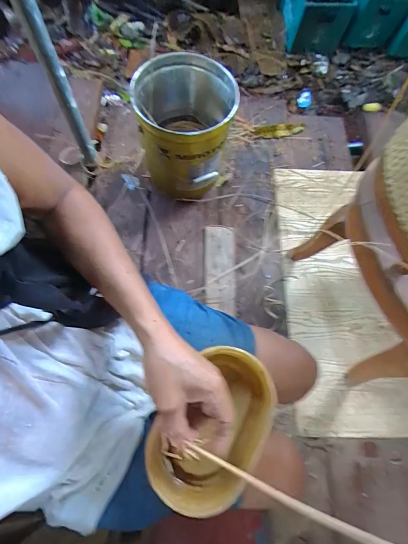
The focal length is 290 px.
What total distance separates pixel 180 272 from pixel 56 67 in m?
0.670

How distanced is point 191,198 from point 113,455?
2.736ft

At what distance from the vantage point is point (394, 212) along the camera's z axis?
53.4 centimetres

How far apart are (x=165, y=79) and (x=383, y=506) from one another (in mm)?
1344

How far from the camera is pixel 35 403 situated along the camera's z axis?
0.977 feet

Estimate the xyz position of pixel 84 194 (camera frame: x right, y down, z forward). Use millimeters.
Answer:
(-152, -98, 370)

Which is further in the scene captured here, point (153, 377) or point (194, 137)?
point (194, 137)

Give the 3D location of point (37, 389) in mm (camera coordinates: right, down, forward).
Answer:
(-169, 119, 296)

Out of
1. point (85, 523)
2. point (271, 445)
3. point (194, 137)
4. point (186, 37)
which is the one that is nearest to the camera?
point (85, 523)

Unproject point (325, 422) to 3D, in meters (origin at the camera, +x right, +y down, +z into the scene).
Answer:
(0.351, 0.435, 0.845)

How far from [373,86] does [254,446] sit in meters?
2.053

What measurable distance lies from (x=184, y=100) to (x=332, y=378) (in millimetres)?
1018

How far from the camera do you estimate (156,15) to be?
1644 mm

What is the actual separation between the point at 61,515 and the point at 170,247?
752mm

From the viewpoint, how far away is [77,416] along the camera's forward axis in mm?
352

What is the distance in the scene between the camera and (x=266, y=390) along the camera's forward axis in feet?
1.206

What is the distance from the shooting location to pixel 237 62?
1.793 m

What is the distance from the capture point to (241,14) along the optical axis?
190.5 centimetres

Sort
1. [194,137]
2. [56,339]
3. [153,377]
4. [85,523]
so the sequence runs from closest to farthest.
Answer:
1. [153,377]
2. [56,339]
3. [85,523]
4. [194,137]

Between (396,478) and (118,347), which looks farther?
(396,478)

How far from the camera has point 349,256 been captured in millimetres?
1054

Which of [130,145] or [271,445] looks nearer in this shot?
[271,445]

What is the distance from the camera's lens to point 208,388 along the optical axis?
29.9cm
